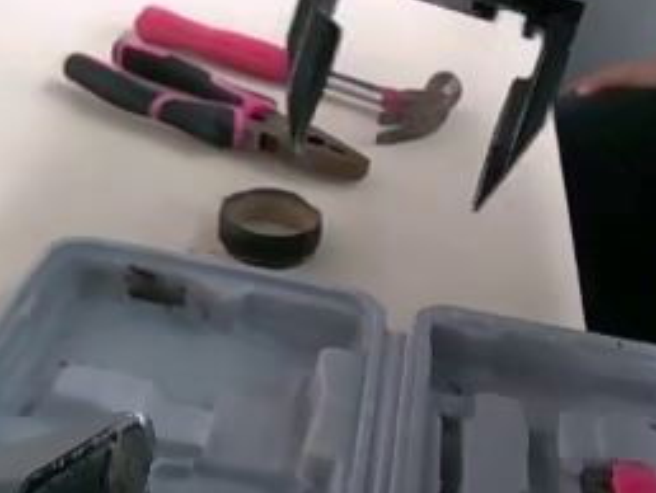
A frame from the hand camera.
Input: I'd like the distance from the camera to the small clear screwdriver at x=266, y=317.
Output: not in view
Input: Give the pixel coordinates of the pliers.
Output: x=191, y=110
Input: Estimate the camera's range to the spot at x=212, y=26.
Output: around 53 centimeters
Input: Give the depth of the spot at x=41, y=275 relative to the camera.
Output: around 33 centimeters
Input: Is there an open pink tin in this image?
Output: no
